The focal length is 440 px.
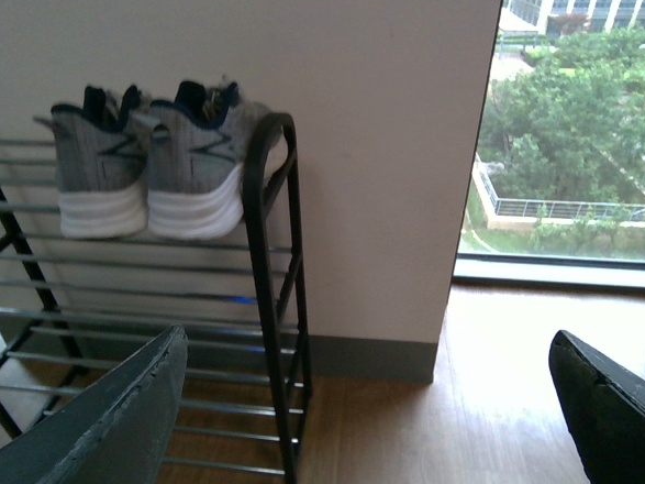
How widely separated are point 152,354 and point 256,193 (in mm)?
283

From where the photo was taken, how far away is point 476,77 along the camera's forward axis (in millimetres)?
491

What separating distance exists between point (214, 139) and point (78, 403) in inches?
12.61

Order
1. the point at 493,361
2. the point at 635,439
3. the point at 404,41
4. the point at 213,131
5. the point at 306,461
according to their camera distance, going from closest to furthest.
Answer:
the point at 635,439, the point at 213,131, the point at 404,41, the point at 306,461, the point at 493,361

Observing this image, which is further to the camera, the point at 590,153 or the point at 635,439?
the point at 590,153

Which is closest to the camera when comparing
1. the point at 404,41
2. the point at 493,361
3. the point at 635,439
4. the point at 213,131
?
the point at 635,439

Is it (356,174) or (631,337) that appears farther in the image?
(631,337)

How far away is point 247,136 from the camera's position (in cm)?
39.0

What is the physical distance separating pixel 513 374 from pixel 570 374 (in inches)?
35.20

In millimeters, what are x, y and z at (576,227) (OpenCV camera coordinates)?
(650, -38, 1097)

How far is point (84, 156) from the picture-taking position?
0.39m

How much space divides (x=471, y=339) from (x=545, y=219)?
38.3cm

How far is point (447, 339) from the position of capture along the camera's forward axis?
959mm

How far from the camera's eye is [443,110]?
51.3 cm

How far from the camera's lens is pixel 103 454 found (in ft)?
0.23

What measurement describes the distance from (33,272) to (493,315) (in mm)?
939

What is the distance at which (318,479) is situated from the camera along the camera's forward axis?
71.2cm

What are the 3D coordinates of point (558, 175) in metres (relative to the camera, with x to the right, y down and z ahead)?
(0.562, -0.158, 1.022)

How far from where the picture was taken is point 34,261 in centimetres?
68.4

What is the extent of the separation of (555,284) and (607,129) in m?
0.40

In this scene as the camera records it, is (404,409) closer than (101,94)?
No

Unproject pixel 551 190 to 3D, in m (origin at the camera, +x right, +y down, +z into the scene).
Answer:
(0.557, -0.124, 1.046)

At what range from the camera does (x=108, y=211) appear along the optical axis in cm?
40.0
